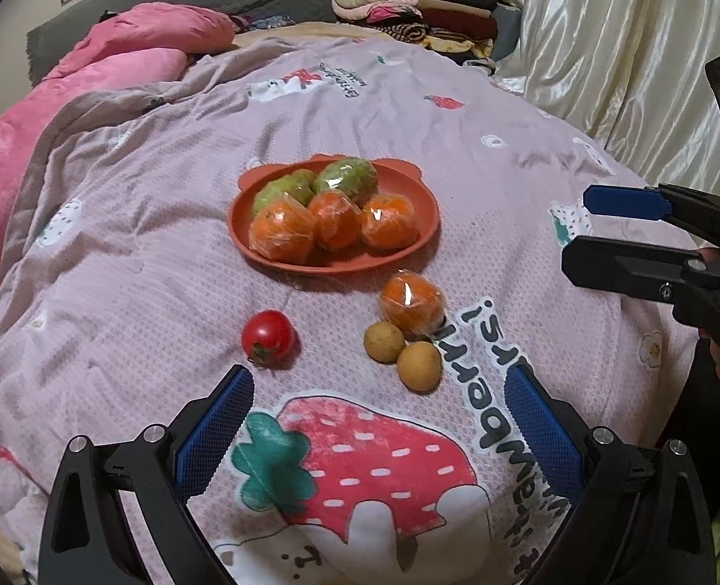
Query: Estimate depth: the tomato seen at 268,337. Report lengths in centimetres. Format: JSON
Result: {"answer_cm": 15.5}
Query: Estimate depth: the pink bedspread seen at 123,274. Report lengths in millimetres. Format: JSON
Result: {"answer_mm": 188}
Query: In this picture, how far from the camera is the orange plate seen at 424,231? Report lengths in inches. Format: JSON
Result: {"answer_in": 8.6}
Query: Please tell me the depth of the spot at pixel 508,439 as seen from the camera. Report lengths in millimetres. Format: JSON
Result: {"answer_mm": 143}
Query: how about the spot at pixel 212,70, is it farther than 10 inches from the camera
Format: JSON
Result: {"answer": true}
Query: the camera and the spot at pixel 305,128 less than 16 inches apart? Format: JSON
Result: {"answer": true}
